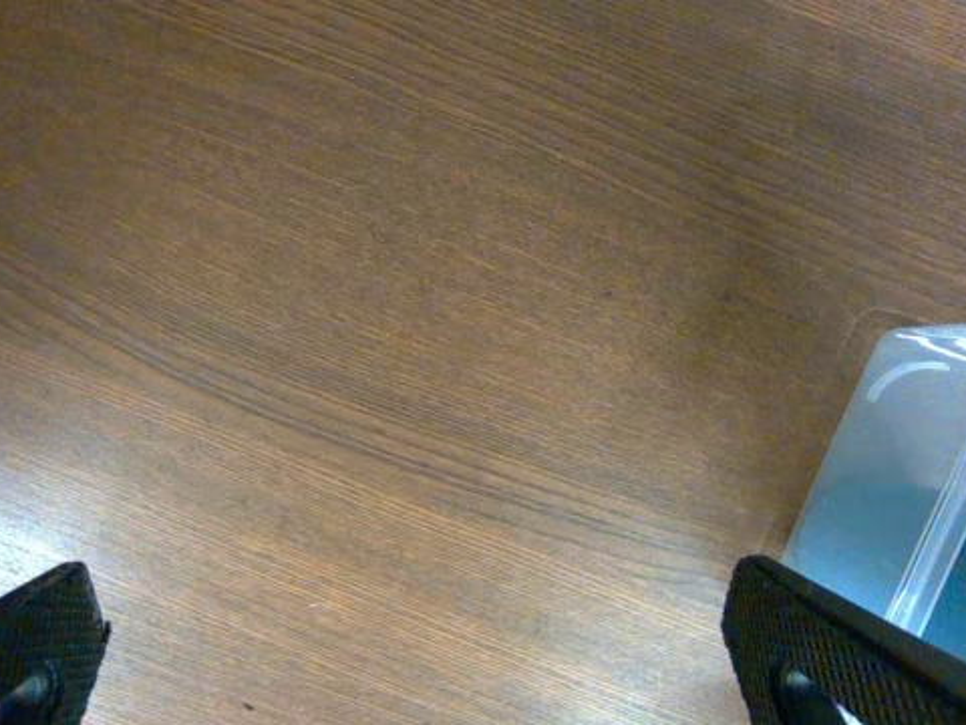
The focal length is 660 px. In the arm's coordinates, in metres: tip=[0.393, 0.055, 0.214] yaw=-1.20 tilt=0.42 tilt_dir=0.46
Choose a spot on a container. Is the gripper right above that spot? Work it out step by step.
Container: at (926, 536)
Going straight down, the gripper lands at: (435, 415)
Error right in the picture ≈ 0.164 m
Error up in the picture ≈ -0.026 m
Picture right, in the arm's axes = (cos(yaw), sin(yaw)) = (cos(-1.20), sin(-1.20)) = (0.362, -0.932)
Picture up, in the arm's axes = (-sin(yaw), cos(yaw)) = (0.932, 0.362)
Move = error right * picture right + error up * picture up = 0.164 * (0.362, -0.932) + (-0.026) * (0.932, 0.362) = (0.035, -0.162) m
Target = tip + move = (0.393, 0.055) + (0.035, -0.162) = (0.428, -0.107) m
Distance to move = sqrt(0.035^2 + (-0.162)^2) = 0.166 m
Lined up (within 0.02 m)? 0.166 >= 0.02, so no
